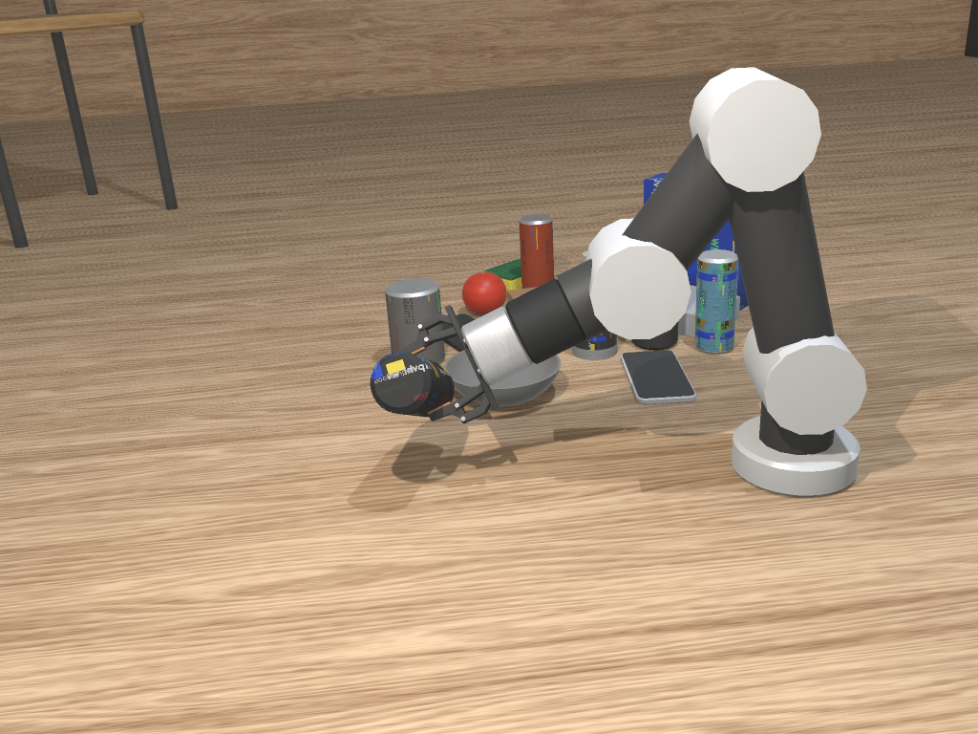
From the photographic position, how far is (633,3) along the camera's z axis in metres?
4.14

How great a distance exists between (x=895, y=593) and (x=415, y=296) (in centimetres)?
68.8

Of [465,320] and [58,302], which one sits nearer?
[465,320]

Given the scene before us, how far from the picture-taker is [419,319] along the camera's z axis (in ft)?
4.04

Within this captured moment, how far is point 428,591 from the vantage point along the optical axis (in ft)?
2.65

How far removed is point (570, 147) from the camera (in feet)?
9.02

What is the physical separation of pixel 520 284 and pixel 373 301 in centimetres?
24.8

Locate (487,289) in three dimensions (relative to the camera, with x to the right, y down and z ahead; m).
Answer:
(-0.002, -0.119, 1.410)

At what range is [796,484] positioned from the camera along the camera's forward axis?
0.90 metres

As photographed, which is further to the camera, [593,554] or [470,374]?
[470,374]

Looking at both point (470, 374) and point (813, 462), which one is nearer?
point (813, 462)

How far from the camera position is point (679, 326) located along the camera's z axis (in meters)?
1.32

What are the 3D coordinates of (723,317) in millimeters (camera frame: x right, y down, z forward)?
(313, -66, 1228)

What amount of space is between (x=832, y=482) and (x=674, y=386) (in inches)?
10.98

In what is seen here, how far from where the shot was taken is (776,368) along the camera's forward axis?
0.87 m

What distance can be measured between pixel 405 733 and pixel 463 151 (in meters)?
2.32

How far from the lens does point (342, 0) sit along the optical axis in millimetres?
4015
